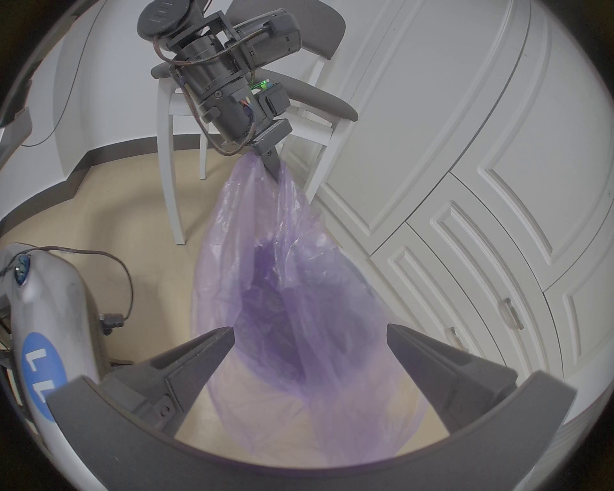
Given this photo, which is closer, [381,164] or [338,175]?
[381,164]

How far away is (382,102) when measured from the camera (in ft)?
1.24

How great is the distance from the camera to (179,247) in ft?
1.34

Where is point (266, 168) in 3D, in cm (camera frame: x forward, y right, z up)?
(18.7, -4.8, 9.4)

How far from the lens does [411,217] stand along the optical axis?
423mm

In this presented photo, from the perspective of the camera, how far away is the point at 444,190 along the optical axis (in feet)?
1.09

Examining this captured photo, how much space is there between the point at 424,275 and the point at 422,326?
0.608ft

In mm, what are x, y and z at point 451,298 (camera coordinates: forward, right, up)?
(368, 409, -149)

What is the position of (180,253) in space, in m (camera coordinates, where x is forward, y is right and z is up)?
(0.400, -0.359, -0.022)

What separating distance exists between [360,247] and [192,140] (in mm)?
1061

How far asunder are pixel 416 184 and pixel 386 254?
23.6cm

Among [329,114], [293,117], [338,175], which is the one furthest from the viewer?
[338,175]

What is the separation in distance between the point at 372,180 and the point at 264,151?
43.4cm

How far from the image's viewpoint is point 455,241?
13.40 inches

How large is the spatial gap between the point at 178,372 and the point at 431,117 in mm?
585

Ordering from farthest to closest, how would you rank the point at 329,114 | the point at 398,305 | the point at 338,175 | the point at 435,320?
the point at 338,175, the point at 398,305, the point at 435,320, the point at 329,114

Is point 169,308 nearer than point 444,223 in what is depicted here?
Yes

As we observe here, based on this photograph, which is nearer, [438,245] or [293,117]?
[293,117]

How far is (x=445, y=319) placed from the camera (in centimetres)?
38.5

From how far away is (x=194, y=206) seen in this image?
52.4 centimetres

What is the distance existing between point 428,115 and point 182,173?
3.086ft

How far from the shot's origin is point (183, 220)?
47.2 centimetres

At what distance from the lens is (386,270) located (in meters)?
0.53
